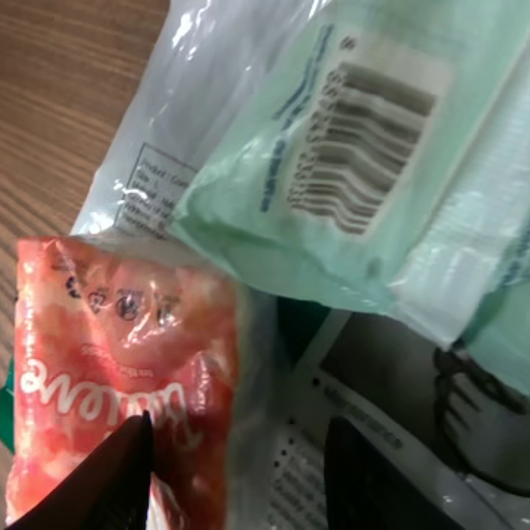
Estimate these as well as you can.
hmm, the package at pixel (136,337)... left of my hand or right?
left

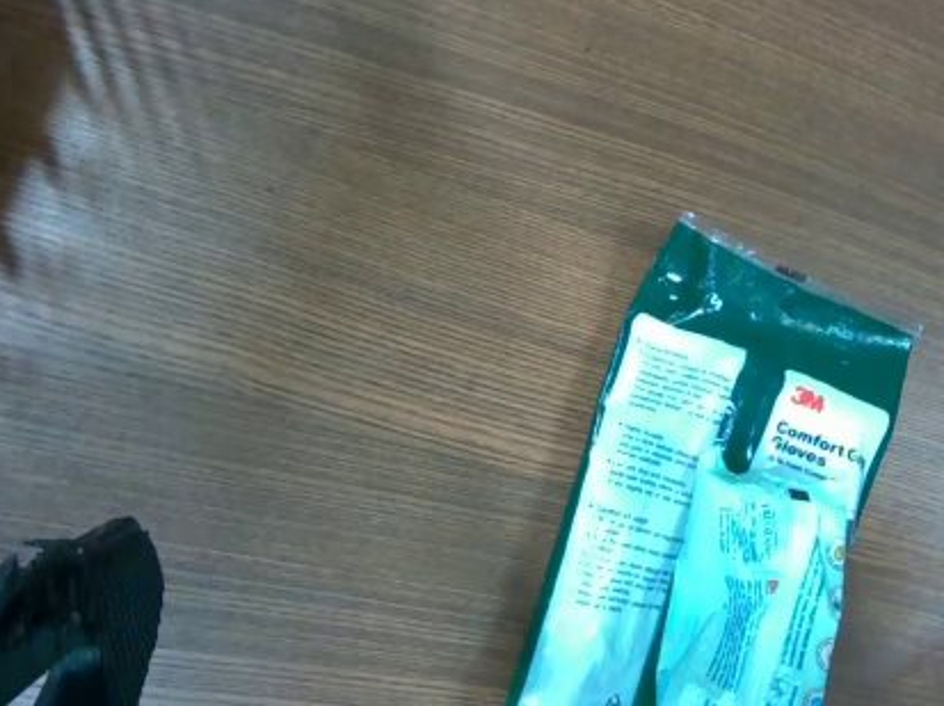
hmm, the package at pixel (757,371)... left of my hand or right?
right

